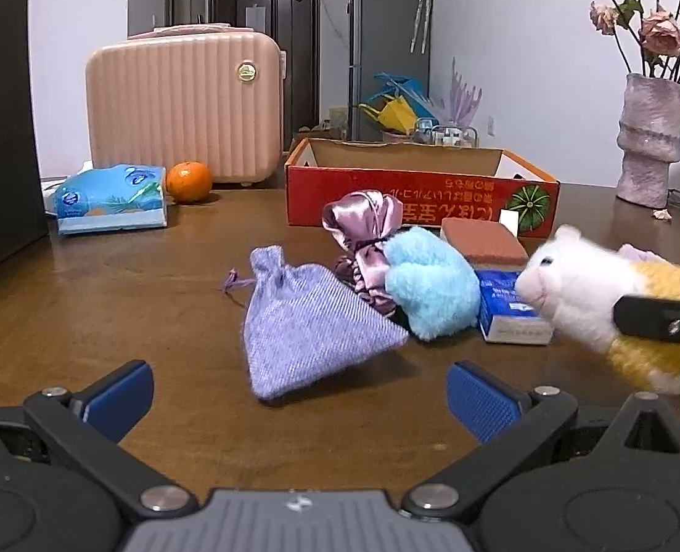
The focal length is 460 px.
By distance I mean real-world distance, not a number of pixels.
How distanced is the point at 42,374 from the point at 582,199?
31.67 inches

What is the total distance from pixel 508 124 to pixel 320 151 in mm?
1411

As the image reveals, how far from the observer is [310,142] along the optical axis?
0.703 m

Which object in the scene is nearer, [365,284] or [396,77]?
[365,284]

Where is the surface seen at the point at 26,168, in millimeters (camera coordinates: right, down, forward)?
(-354, -119, 426)

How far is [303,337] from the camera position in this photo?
0.870 ft

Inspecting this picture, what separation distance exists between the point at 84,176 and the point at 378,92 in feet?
9.175

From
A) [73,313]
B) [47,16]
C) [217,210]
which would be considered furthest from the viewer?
[47,16]

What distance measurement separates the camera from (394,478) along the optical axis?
209mm

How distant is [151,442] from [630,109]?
87.7 cm

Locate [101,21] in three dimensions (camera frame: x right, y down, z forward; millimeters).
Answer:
(-1454, -1572, 2252)

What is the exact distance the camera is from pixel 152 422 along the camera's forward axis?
0.760 feet

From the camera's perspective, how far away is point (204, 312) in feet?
1.126

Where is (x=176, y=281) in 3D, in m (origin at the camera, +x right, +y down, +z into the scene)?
(-0.143, 0.006, 0.387)

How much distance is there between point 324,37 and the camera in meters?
4.392

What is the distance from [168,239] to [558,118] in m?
1.411

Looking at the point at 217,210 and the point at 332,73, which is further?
the point at 332,73

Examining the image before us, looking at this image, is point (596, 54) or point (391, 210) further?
point (596, 54)

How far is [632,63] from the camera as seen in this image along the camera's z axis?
946mm

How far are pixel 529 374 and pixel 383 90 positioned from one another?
2958mm

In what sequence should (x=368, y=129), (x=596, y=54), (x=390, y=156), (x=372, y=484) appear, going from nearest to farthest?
(x=372, y=484) → (x=390, y=156) → (x=596, y=54) → (x=368, y=129)

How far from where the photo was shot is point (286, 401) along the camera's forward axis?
25.9cm

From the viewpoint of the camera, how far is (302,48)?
4.432m
